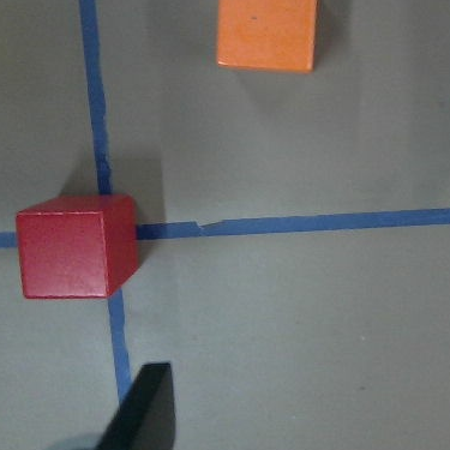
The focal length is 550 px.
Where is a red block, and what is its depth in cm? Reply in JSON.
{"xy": [77, 245], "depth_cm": 29.9}
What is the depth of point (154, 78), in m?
0.33
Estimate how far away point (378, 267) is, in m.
0.35
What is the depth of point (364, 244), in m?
0.34
